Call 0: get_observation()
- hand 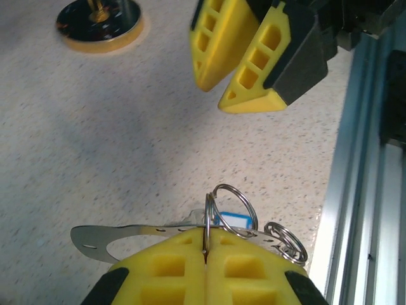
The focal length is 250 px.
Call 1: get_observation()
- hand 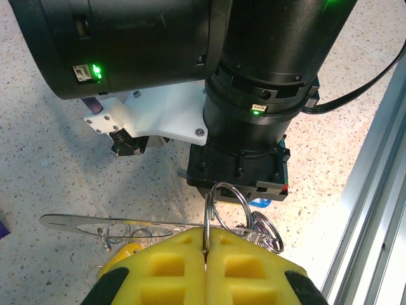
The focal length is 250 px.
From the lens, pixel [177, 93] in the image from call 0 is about 15in away.
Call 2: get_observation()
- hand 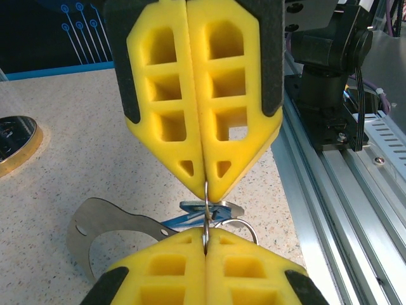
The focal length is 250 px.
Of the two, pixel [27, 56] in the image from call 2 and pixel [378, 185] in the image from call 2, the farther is pixel [27, 56] in the image from call 2.
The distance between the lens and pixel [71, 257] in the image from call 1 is 9in.
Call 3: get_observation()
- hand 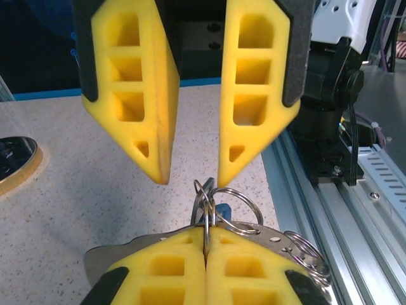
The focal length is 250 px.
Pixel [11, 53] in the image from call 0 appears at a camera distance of 17in.
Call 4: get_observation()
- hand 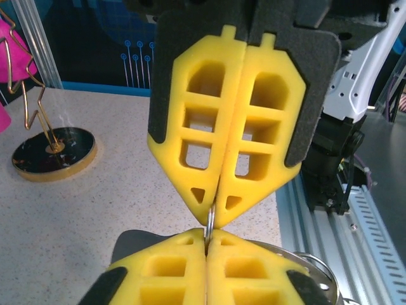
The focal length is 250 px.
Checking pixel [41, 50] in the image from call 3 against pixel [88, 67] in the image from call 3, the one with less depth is pixel [88, 67] in the image from call 3.
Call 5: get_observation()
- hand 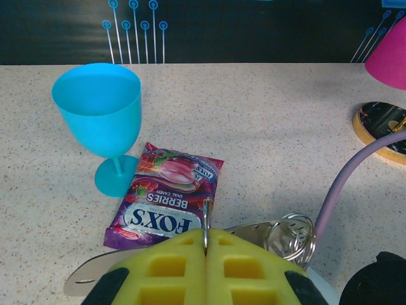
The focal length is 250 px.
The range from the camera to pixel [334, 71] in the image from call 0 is 16in.
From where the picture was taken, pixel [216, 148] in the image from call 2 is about 3in away.
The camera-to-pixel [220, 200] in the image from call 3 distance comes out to 13in.
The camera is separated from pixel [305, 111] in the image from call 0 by 14in.
